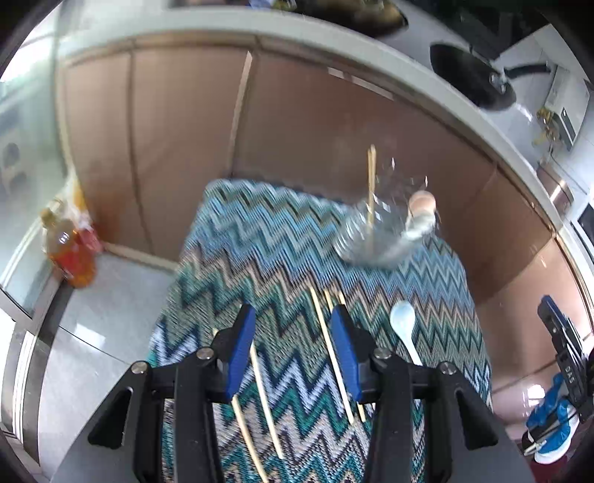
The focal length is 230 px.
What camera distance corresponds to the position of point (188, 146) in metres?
0.40

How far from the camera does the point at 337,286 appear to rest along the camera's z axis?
341mm

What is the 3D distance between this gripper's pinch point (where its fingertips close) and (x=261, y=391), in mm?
155

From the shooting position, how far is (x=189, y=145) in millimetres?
394

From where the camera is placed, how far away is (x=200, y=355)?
0.236ft

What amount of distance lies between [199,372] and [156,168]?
52.2 centimetres

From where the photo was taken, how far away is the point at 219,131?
1.232 feet

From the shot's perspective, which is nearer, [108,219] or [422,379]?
[422,379]

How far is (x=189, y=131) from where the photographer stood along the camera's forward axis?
372 millimetres

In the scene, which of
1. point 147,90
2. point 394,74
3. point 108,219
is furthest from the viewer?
point 108,219

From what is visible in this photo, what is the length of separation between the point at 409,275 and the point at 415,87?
34.7 centimetres

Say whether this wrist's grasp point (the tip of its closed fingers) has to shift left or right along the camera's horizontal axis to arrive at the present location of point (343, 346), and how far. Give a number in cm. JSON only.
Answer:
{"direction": "right", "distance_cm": 2.1}

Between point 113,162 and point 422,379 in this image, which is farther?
point 113,162

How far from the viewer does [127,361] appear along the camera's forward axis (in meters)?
0.52

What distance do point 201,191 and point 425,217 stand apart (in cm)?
45.8

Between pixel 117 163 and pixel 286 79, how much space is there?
0.45 metres

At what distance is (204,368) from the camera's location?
2.61 inches

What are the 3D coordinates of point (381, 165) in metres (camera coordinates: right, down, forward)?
(0.173, -0.167, 0.408)

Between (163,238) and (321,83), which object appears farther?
(163,238)

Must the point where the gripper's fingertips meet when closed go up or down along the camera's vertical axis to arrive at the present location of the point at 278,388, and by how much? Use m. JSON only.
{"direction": "down", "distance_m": 0.122}

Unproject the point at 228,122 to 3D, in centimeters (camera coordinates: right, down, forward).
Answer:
(-12.0, -23.5, 36.2)

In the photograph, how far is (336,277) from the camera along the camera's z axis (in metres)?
0.35

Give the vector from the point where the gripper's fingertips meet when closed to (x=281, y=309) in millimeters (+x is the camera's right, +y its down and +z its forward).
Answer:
(-15, 43, 162)

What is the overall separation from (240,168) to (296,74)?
0.22m

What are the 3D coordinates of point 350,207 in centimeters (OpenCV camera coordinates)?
(12.4, -9.3, 48.5)

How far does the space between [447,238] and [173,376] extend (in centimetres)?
67.3

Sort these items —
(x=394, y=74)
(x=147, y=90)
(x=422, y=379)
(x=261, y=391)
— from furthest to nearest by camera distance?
(x=147, y=90), (x=394, y=74), (x=261, y=391), (x=422, y=379)
